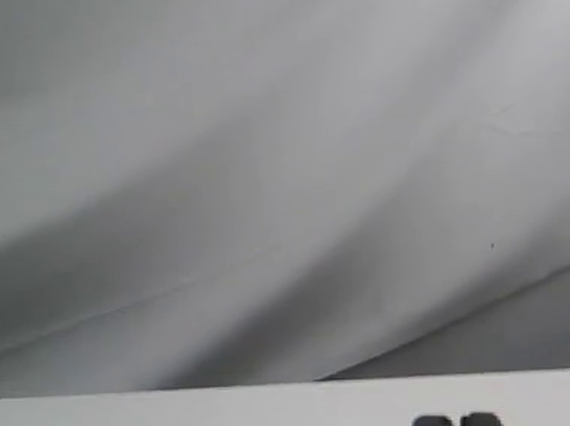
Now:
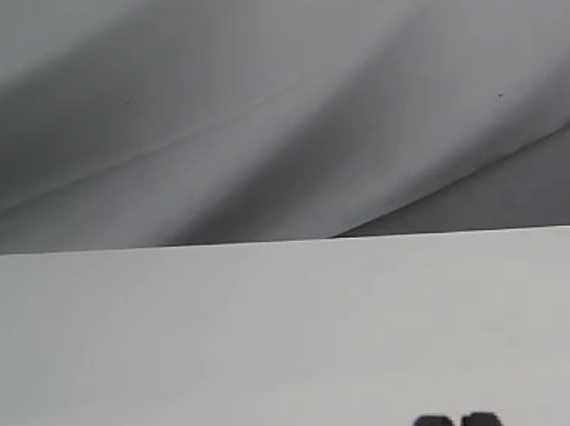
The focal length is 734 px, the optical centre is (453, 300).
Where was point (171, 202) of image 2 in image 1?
[170, 345]
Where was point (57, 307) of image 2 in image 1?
out of view
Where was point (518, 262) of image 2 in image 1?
[509, 411]
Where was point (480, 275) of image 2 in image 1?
hidden
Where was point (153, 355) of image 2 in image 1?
out of view
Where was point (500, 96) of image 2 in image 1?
[492, 246]
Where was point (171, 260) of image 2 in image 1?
[166, 407]
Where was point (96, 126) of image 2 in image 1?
[104, 273]
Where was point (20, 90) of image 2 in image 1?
[33, 240]
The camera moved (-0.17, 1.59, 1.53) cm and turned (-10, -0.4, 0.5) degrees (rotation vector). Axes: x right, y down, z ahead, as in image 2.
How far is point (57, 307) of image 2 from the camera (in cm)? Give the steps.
Same point in image 1: out of view, so can't triangulate
Depth by eye ≈ 56.3 cm
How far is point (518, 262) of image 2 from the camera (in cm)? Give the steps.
Same point in image 1: (509, 411)
Lens distortion: small
Corrected for the turn = (509, 411) rotated by (10, 0.4, -0.5) degrees = (514, 282)
Disparity in y = 282 - 262 = 20 px
Pixels from centre = 282 - 300 = -18 px
Depth = (focal length × move down - pixels from centre × move ahead) / disparity = (734 × 1.59 - (-18) × 1.53) / 20 = (1167.06 - (-27.54)) / 20 = 1194.6 / 20 = 59.7 cm
